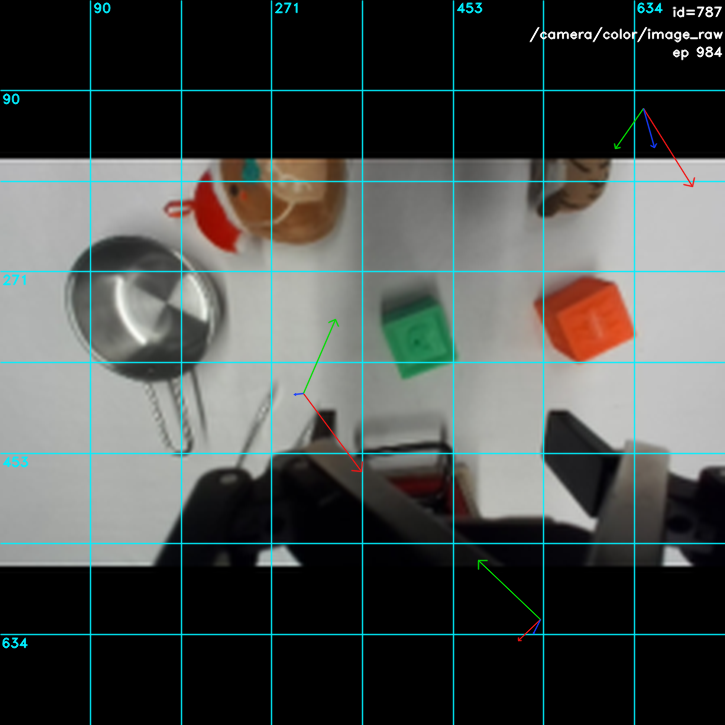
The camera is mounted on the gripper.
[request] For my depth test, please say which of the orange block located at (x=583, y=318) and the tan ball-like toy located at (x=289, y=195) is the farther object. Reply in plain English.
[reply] The orange block, by depth.
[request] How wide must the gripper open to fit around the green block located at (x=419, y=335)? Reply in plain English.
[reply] Around 53 millimeters, I'd say.
